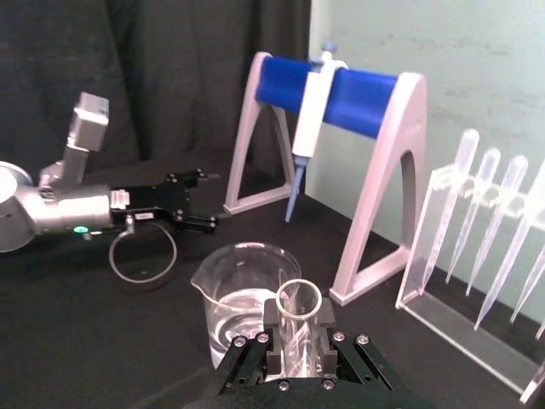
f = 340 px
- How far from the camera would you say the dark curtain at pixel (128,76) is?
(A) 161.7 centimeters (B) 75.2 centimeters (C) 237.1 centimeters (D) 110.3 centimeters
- (B) 75.2 centimeters
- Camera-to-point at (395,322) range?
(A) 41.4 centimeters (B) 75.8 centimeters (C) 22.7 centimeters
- (A) 41.4 centimeters
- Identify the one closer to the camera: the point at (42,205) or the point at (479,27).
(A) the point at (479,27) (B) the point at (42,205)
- (B) the point at (42,205)
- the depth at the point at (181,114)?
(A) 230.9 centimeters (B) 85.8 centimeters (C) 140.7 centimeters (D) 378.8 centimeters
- (B) 85.8 centimeters
